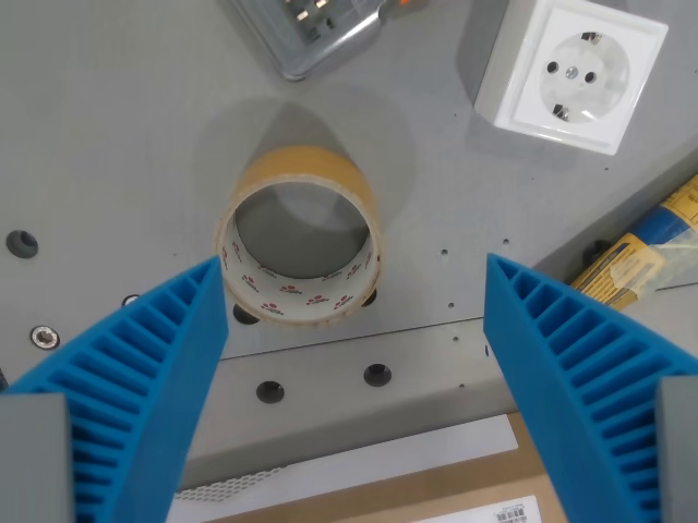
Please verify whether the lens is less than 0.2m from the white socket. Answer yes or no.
No.
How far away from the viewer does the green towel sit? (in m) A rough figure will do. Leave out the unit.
Not in frame.
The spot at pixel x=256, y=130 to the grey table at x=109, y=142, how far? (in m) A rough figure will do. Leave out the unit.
0.08
